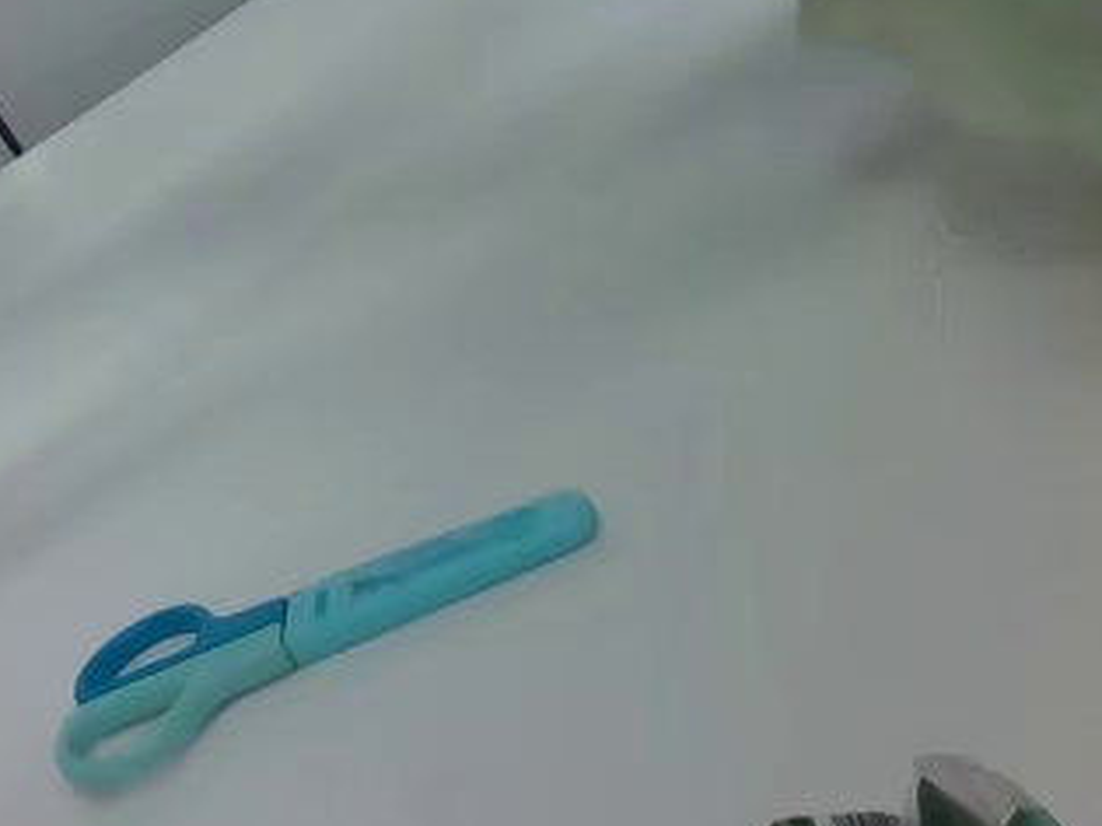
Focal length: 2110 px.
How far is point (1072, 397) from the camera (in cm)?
39.0
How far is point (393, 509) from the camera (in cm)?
47.2
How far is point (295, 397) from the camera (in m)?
0.540
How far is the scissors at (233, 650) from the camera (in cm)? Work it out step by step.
Actual span ~ 10.1 cm
Opposite edges: (56, 744), (483, 518)
Span in pixels = sqrt((483 - 56)**2 + (744 - 518)**2) = 483 px
Depth = focal length * actual span / span in pixels = 2110 * 10.1 / 483 = 44.1 cm
